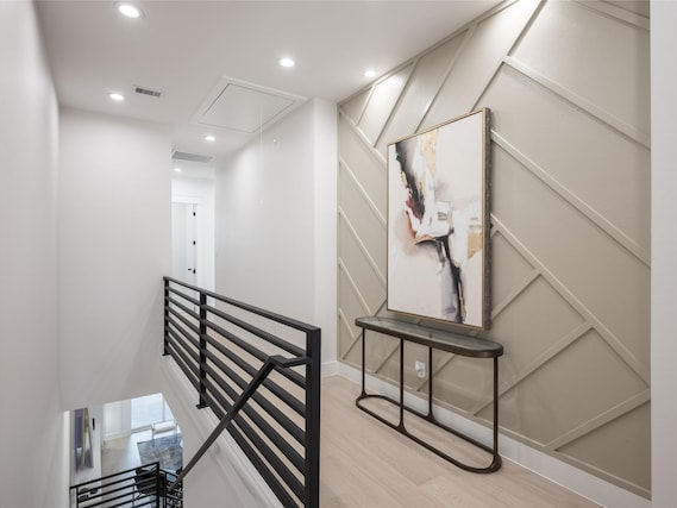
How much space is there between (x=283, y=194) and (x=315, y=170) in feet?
2.15

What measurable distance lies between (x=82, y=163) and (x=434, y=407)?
4232mm

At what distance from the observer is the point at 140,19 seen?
95.1 inches

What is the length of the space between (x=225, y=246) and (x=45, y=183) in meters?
3.01

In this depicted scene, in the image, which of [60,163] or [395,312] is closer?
[395,312]

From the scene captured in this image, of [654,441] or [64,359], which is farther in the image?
[64,359]

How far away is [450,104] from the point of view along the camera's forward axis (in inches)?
100

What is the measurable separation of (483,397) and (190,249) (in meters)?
6.14

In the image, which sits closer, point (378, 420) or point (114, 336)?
point (378, 420)

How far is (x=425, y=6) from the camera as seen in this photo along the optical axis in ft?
7.43

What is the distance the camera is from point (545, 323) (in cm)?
201

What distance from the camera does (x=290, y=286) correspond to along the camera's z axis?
3940 mm

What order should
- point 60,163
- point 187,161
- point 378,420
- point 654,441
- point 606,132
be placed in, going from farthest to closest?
1. point 187,161
2. point 60,163
3. point 378,420
4. point 606,132
5. point 654,441

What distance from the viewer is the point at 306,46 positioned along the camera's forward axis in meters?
2.71

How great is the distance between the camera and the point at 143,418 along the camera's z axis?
8.72 m

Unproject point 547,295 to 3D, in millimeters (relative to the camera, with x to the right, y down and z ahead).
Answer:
(1121, 223, 2002)

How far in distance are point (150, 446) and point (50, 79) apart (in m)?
7.55

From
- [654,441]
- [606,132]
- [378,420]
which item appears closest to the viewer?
[654,441]

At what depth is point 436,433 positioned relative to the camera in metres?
2.49

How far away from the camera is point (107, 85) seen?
341cm

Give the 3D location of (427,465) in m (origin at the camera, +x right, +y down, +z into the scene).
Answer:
(0.51, 1.20, 2.12)

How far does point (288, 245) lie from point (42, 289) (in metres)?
2.09

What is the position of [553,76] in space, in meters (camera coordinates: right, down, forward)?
(1.13, -0.93, 1.97)
